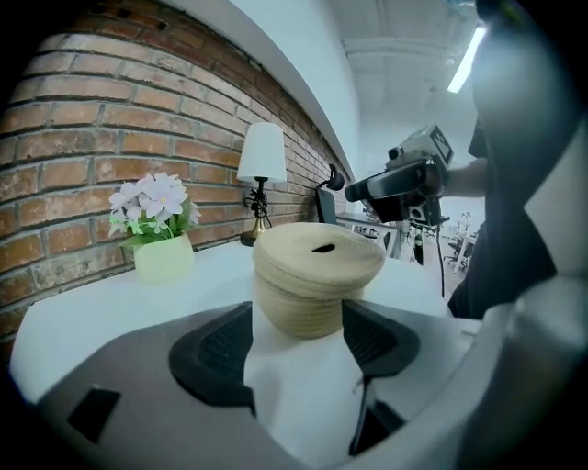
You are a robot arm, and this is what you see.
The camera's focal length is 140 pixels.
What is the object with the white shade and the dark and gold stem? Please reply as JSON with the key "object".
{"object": "table lamp"}

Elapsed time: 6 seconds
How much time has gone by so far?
6 seconds

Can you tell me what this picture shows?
A gripper's camera looks at a round woven container with a lid on a white table, with flowers and a lamp beside a brick wall and a person holding a device on the right.

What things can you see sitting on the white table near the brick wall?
A flower pot, a lamp and a woven basket

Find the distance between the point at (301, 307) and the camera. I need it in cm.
From where the picture was taken, the point at (301, 307) is about 13.7 cm away.

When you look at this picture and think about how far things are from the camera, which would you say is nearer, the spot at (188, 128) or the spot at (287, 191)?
Comparing the spot at (188, 128) with the spot at (287, 191), the nearer to the camera is the spot at (188, 128).

